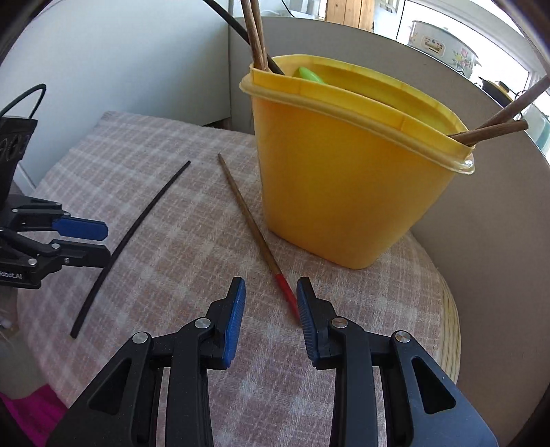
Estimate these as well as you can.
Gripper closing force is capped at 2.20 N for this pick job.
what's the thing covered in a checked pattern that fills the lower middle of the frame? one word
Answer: Table
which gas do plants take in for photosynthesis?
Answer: Carbon dioxide
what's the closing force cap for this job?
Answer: The closing force is capped at 2.20 N.
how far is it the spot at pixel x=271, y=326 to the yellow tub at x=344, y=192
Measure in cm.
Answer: Between the spot at pixel x=271, y=326 and the yellow tub at x=344, y=192, the distance is 10.5 cm.
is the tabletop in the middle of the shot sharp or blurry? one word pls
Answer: Sharp
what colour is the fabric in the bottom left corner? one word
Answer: Pink
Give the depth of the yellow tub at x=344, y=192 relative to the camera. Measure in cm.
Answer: The camera depth at the yellow tub at x=344, y=192 is 10.9 cm.
